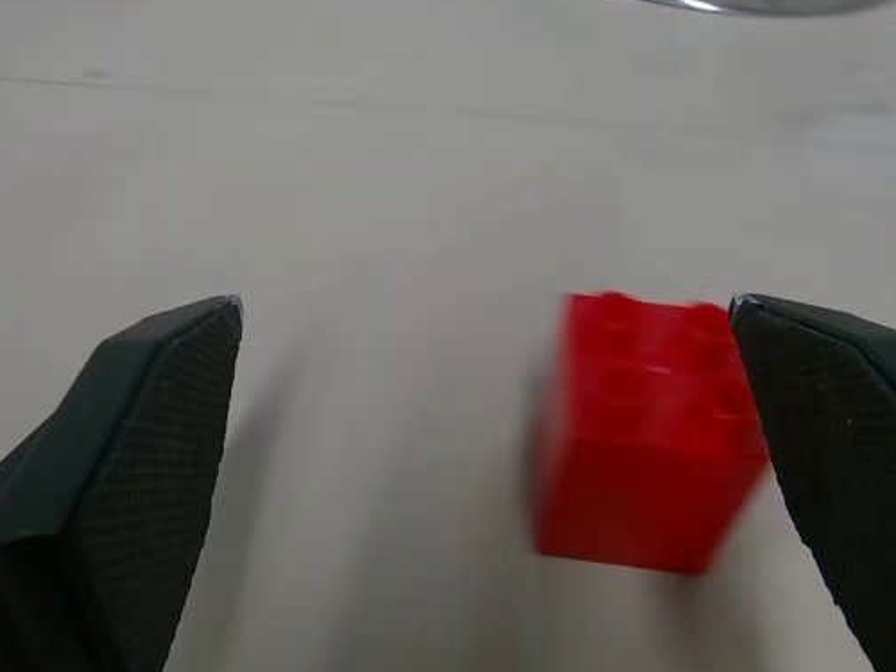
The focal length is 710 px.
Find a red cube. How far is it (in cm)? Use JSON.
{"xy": [642, 425], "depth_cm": 10.0}
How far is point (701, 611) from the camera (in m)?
0.11
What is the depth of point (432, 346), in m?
0.15
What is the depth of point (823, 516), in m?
0.08
